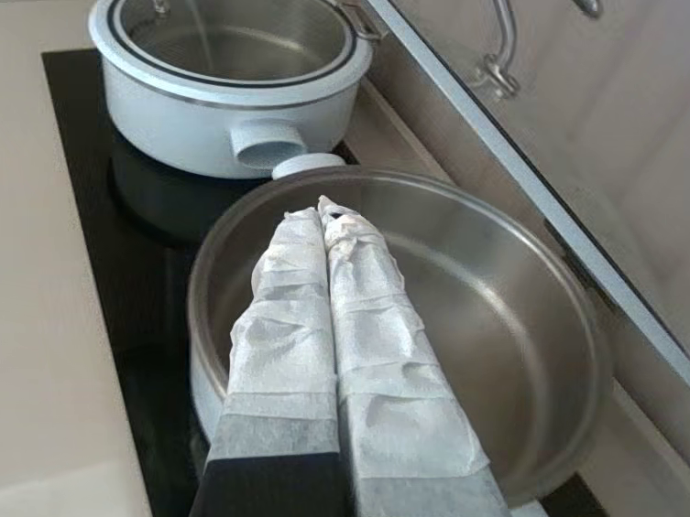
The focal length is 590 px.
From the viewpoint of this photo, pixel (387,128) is 32 in away.
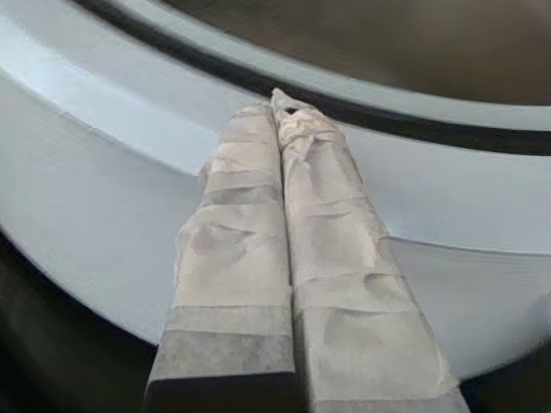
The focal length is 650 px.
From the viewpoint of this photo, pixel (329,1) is 14 in away.
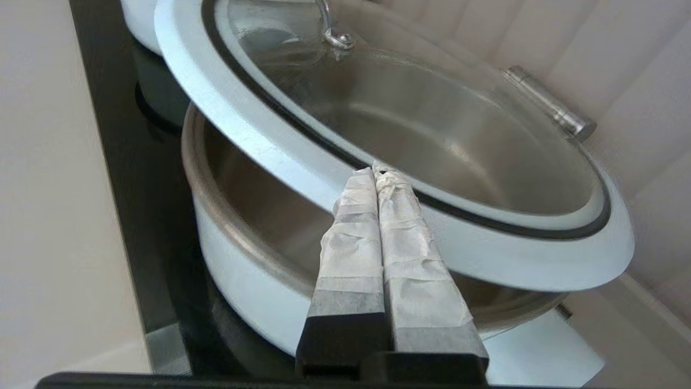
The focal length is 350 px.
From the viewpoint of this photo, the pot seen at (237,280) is 9 in away.
